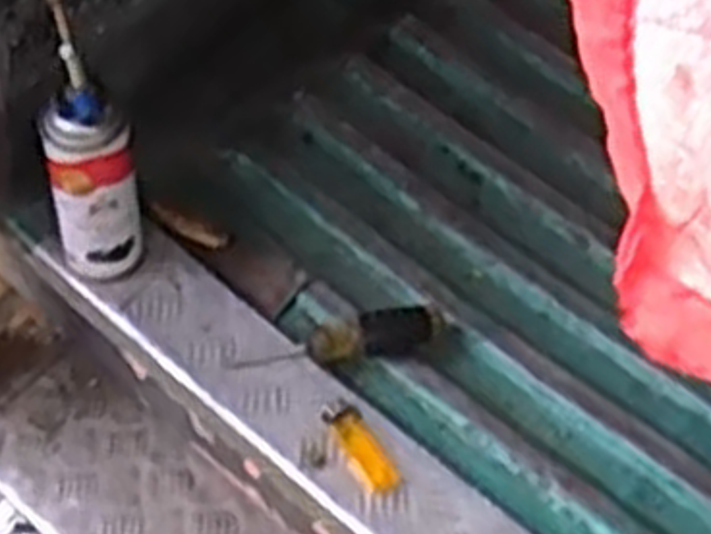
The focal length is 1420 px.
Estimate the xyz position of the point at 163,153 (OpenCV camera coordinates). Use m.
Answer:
(-0.162, -0.095, 1.180)

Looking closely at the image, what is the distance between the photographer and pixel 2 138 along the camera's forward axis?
109.6 centimetres

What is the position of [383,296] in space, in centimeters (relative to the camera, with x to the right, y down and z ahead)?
(2.2, 2.4, 114.6)

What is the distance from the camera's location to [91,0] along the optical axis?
1.09 metres

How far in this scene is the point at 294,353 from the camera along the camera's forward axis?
1.09m

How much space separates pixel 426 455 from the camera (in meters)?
1.07

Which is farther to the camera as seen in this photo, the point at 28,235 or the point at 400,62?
the point at 400,62

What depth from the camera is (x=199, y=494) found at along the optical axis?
1.30 metres

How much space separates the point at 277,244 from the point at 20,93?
243 millimetres

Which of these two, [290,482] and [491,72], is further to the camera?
[491,72]

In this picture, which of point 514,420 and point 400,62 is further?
point 400,62

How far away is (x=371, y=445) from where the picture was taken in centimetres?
105.9

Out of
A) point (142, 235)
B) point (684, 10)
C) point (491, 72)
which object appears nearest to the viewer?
point (684, 10)

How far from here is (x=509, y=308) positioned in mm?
1149

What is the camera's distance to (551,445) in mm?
1080

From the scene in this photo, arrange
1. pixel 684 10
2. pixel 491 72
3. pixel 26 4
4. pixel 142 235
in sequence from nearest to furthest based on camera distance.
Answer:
pixel 684 10 < pixel 26 4 < pixel 142 235 < pixel 491 72

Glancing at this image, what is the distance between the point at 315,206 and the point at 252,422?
0.21 m

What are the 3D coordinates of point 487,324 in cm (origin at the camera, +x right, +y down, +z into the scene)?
(10.4, 4.4, 113.4)

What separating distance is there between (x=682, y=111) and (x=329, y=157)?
80.2 centimetres

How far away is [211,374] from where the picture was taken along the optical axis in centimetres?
109.3

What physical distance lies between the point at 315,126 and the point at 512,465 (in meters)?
0.35

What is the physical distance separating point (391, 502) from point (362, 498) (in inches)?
0.82

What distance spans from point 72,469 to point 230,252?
0.29m
